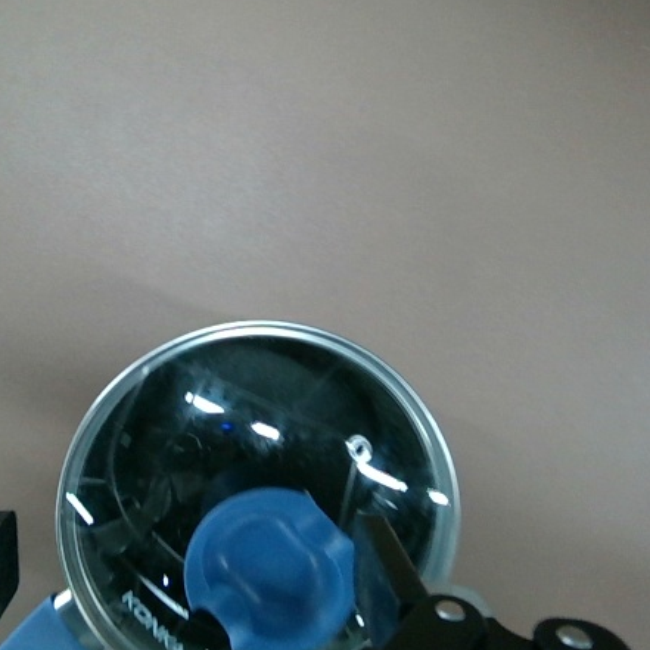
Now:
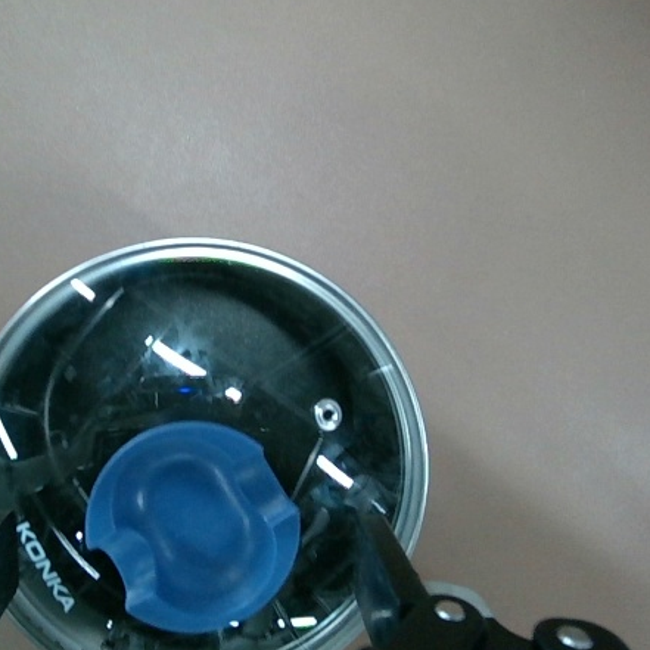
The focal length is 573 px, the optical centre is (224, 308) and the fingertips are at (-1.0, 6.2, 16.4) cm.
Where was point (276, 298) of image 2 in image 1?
[293, 351]
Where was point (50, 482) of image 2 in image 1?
[133, 543]
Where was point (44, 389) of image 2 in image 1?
[107, 458]
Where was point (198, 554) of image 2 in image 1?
[279, 594]
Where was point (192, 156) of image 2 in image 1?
[188, 231]
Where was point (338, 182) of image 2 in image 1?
[322, 223]
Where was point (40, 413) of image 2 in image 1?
[107, 480]
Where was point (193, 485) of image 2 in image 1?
[263, 539]
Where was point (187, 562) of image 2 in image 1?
[272, 601]
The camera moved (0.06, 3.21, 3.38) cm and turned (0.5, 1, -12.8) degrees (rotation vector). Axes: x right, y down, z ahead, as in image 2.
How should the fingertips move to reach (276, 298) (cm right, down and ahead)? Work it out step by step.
Same point in image 1: (293, 351)
Lens distortion: small
Corrected for the turn = (293, 351) rotated by (-0.5, -1, 12.8) degrees = (271, 369)
Parallax in y = 369 - 298 = 71 px
Pixels from centre = 369 - 308 = 61 px
Depth = (focal length * move down - pixels from centre * move ahead) / parallax = (573 * 3.21 - 61 * 3.38) / 71 = (1839.33 - 206.18) / 71 = 1633.15 / 71 = 23.0 cm
Right of the camera = (x - centre x) * depth / focal length = (276 - 224) * 23.0 / 573 = 2.1 cm
Down from the camera = (y - centre y) * depth / focal length = (298 - 308) * 23.0 / 573 = -0.4 cm
From the fingertips = (right, down, depth) - fingertips = (2.1, -0.4, 23.0) - (-1.0, 6.2, 16.4) = (3.1, -6.6, 6.6) cm
Between the fingers? no
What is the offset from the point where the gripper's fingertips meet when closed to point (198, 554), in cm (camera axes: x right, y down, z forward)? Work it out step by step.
Same point in image 1: (279, 594)
Lens distortion: small
Corrected for the turn = (279, 594) rotated by (-0.5, -1, 12.8) degrees = (204, 604)
Parallax in y = 604 - 554 = 50 px
Pixels from centre = 604 - 308 = 296 px
Depth = (focal length * move down - pixels from centre * move ahead) / parallax = (573 * 3.21 - 296 * 3.38) / 50 = (1839.33 - 1000.48) / 50 = 838.85 / 50 = 16.8 cm
Right of the camera = (x - centre x) * depth / focal length = (198 - 224) * 16.8 / 573 = -0.8 cm
Down from the camera = (y - centre y) * depth / focal length = (554 - 308) * 16.8 / 573 = 7.2 cm
From the fingertips = (right, down, depth) - fingertips = (-0.8, 7.2, 16.8) - (-1.0, 6.2, 16.4) = (0.2, 1.0, 0.4) cm
Between the fingers? maybe
